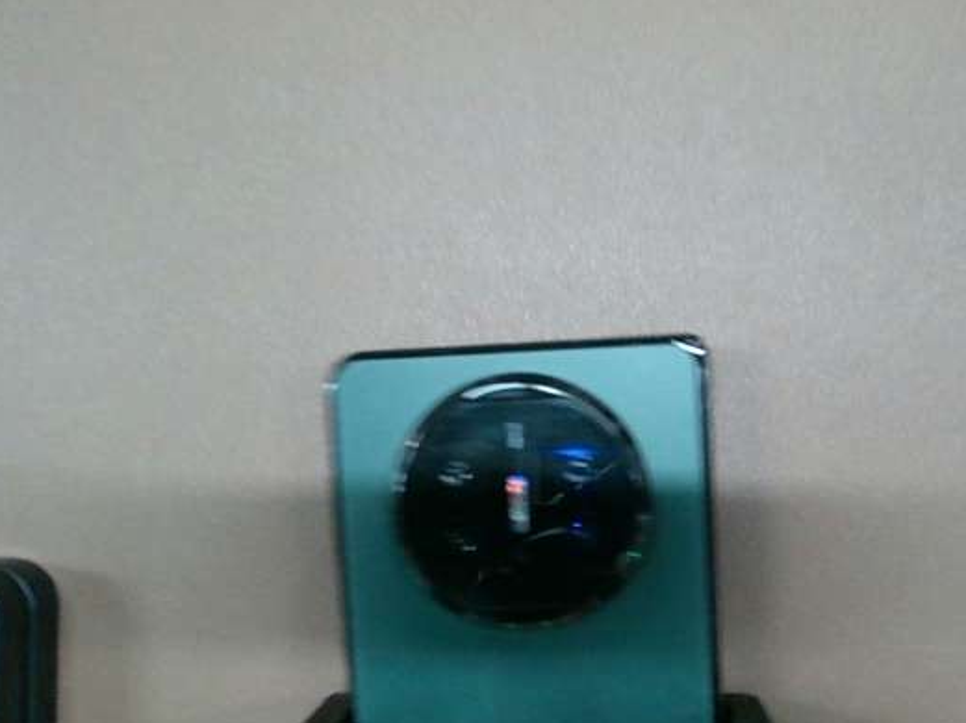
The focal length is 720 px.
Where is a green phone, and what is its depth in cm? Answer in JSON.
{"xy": [527, 605], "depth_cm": 12.8}
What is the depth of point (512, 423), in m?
0.127
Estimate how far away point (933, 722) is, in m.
0.147
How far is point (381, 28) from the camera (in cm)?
14.0
